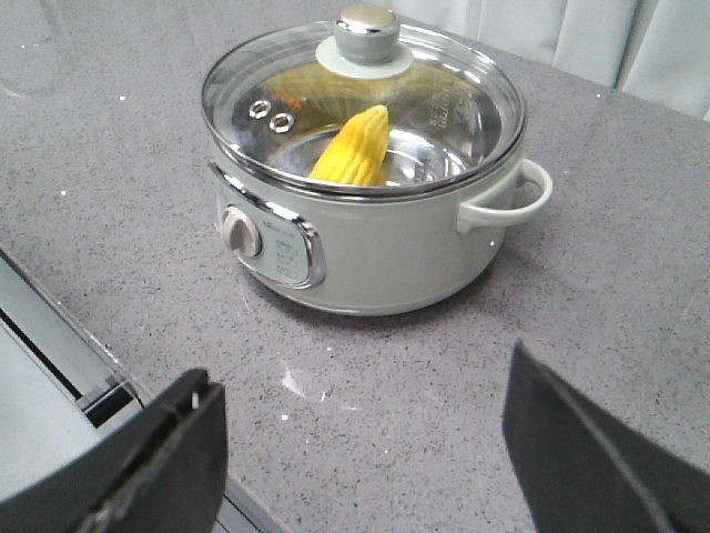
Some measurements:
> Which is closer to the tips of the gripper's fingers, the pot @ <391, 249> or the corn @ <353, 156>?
The pot
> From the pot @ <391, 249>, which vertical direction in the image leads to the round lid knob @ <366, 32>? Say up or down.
Up
